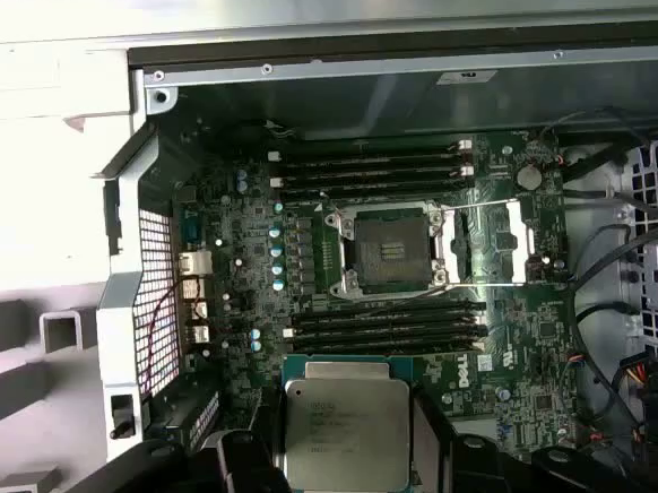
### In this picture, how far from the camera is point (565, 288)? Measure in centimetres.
36.3

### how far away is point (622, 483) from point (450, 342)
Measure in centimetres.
26.4

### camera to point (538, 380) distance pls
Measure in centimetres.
36.0

